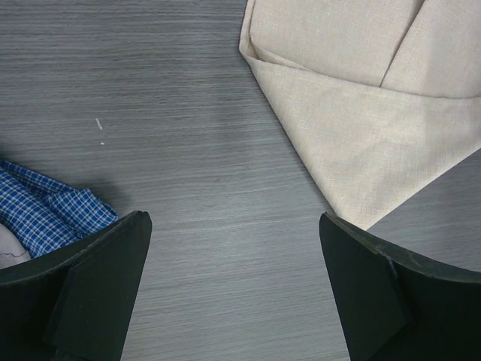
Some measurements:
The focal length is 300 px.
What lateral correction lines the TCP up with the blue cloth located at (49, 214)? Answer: 15.5 centimeters left
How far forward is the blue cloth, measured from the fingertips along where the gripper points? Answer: 5.4 centimeters
